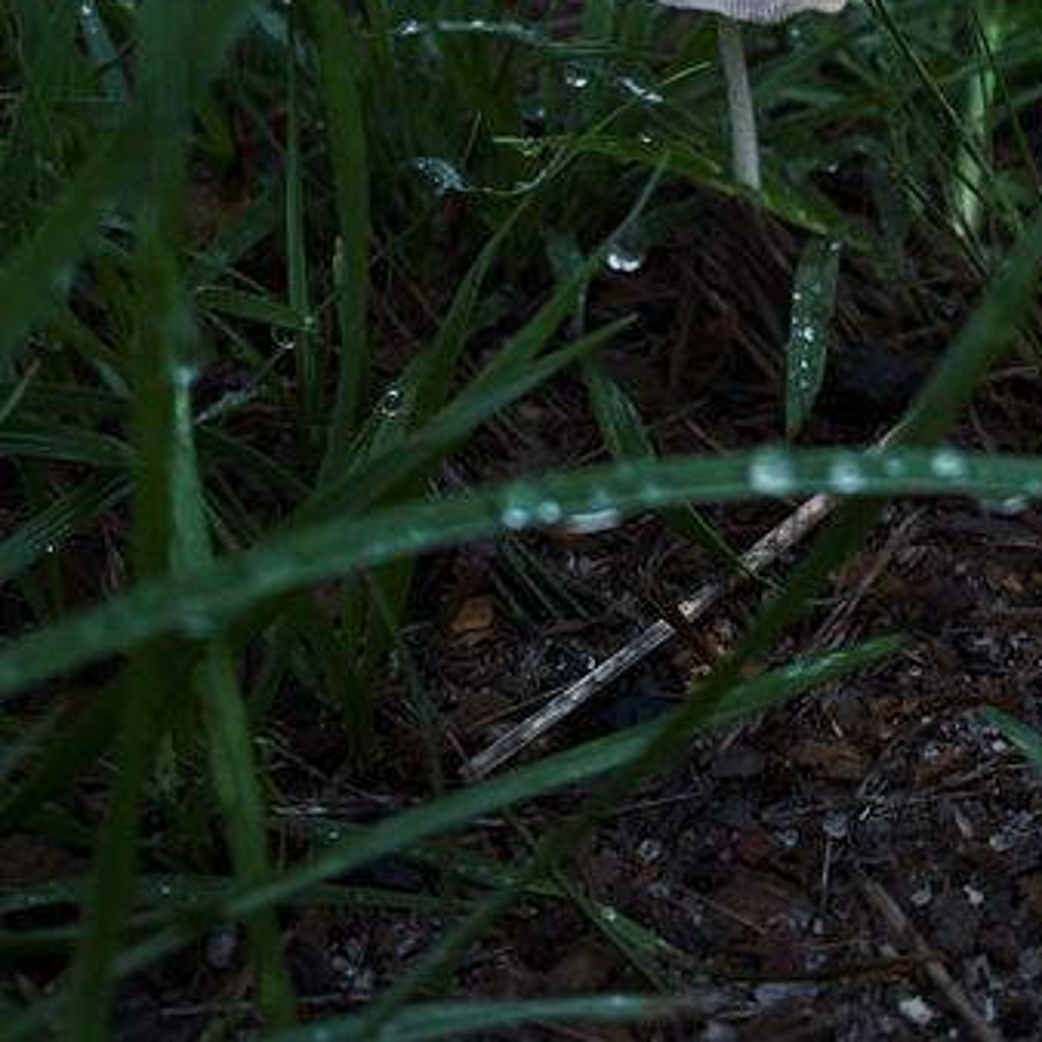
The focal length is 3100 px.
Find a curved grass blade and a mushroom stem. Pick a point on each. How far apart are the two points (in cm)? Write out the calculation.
Curved grass blade: pixel (362, 1040), depth ~ 30.7 cm
Mushroom stem: pixel (738, 106), depth ~ 43.0 cm
Gap in the image plane ~ 10.1 cm
Depth gap = 43.0 - 30.7 = 12.3 cm
Distance = sqrt(gap in the image plane**2 + depth gap**2) = sqrt(10.1**2 + 12.3**2) = 15.9 cm
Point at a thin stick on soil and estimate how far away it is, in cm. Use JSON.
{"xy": [648, 639], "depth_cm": 39.8}
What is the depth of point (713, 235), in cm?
45.3
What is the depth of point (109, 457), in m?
0.379
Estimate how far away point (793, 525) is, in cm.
41.2
